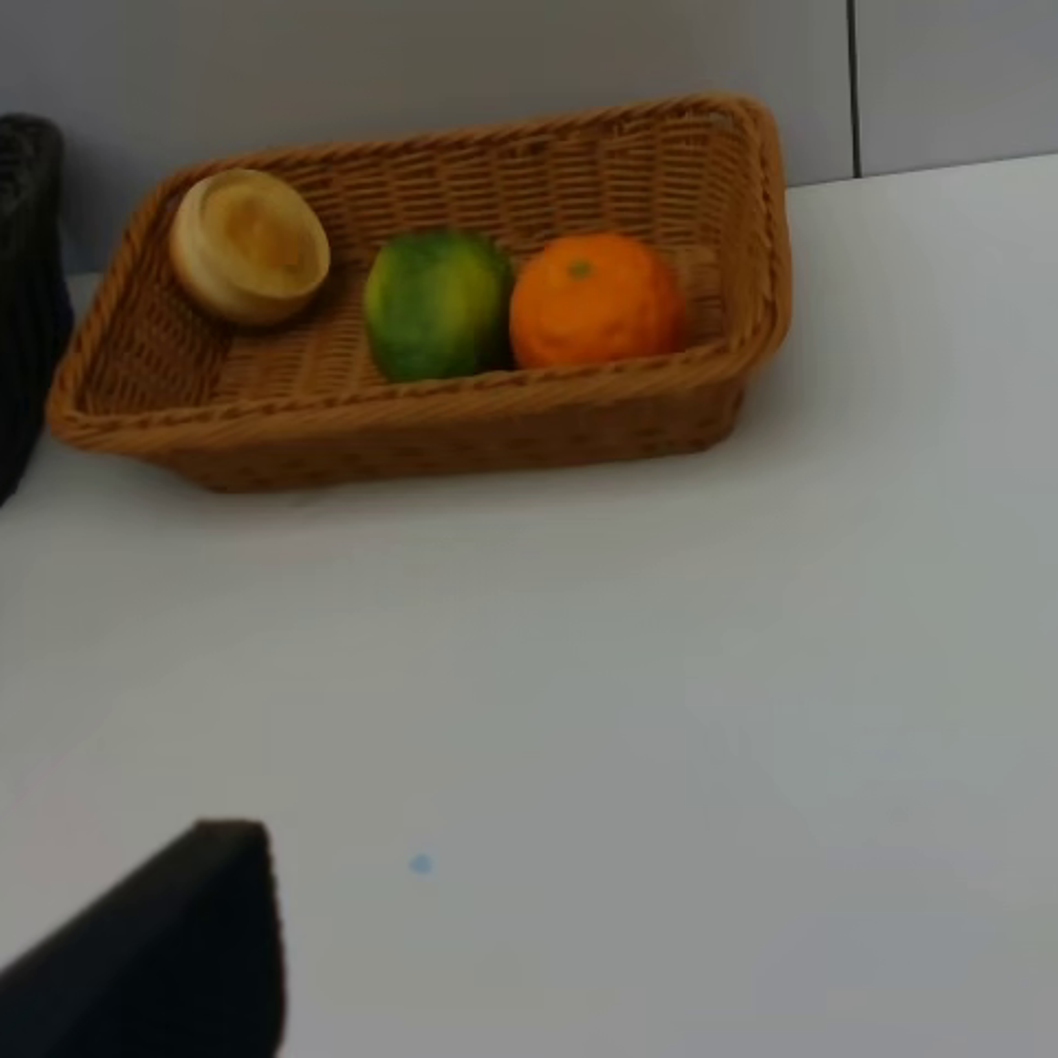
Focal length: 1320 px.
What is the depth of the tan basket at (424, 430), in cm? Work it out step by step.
Physical span ≈ 30.2 cm
Opposite edges: (71, 341), (790, 264)
Span in the image = √((790 - 71)² + (341 - 264)²) = 723 px
Distance from the camera = focal length · physical span / span in the image = 1320 · 30.2 / 723 = 55.1 cm
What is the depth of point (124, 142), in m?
0.665
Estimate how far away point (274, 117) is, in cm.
65.5
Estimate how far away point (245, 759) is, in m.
0.480
